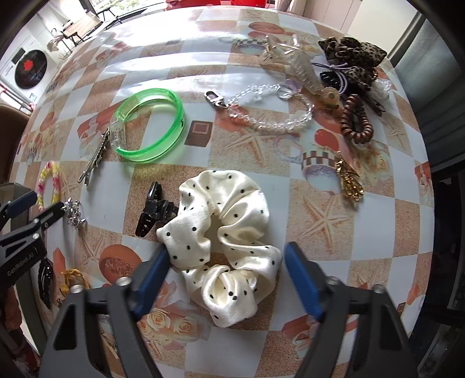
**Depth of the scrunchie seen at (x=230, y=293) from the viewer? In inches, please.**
3.4 inches

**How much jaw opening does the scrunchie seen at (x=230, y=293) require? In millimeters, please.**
62 millimeters

